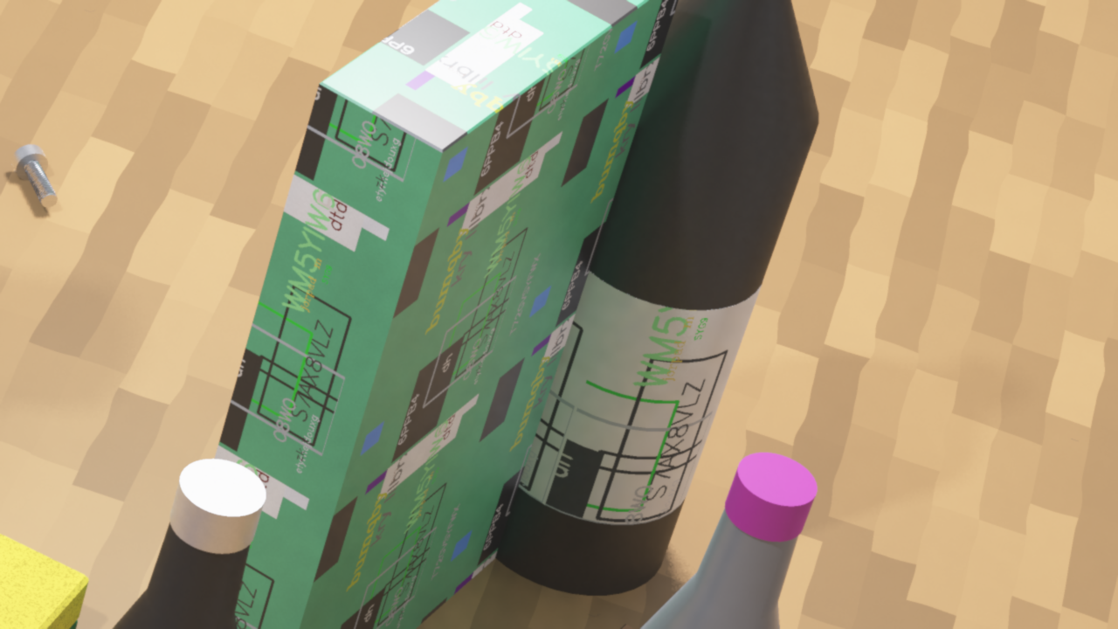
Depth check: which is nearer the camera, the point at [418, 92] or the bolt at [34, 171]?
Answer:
the point at [418, 92]
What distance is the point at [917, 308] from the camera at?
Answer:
2.21 meters
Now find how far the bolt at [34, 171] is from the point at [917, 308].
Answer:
0.43 meters
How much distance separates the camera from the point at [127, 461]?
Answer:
1.96 meters
